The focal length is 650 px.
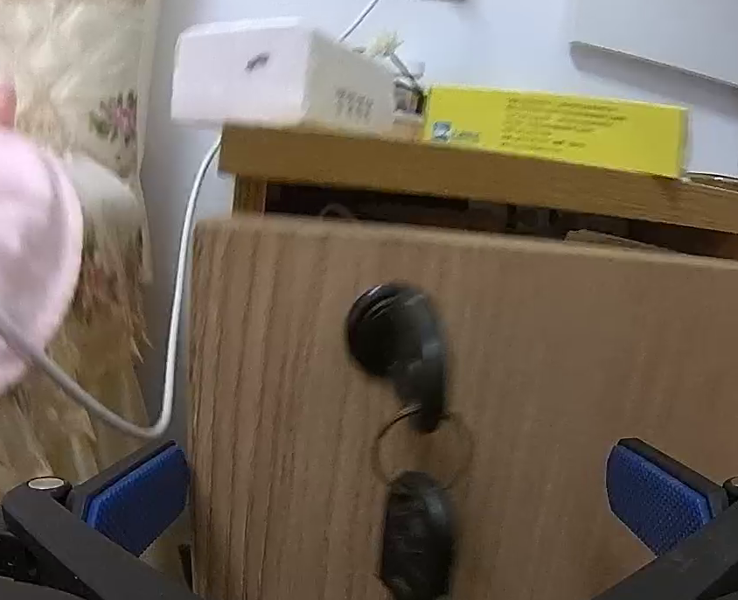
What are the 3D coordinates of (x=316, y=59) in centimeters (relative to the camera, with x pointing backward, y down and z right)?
(-32.5, -12.6, -2.8)

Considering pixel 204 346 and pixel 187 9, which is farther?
pixel 187 9

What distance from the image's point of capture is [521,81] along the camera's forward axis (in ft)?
2.518

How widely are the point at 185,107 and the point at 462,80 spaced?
0.488 meters

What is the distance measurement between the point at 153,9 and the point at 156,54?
0.297ft

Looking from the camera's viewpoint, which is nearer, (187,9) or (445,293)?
(445,293)

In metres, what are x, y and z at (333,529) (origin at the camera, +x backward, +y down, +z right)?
(-0.160, 0.059, -0.010)

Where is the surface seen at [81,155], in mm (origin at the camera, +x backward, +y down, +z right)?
(-560, -133, -271)

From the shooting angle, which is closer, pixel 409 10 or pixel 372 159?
pixel 372 159

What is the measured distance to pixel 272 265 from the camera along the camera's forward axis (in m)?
0.144

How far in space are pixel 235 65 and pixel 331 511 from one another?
0.256 metres

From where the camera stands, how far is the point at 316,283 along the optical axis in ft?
0.484

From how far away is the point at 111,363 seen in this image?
406mm

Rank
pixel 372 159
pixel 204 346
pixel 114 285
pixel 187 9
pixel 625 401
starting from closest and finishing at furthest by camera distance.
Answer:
pixel 204 346, pixel 625 401, pixel 372 159, pixel 114 285, pixel 187 9

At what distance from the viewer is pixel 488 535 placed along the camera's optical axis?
0.172 metres

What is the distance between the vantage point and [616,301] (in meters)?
0.163

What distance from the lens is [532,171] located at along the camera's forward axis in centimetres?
31.6

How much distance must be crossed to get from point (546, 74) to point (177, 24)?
45.5 cm

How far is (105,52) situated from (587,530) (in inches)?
22.52

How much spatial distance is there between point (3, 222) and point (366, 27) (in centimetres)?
57.4

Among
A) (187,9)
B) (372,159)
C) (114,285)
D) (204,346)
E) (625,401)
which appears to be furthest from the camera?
(187,9)

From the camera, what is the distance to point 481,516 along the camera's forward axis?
6.69 inches

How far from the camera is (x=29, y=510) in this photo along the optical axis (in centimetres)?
8.5
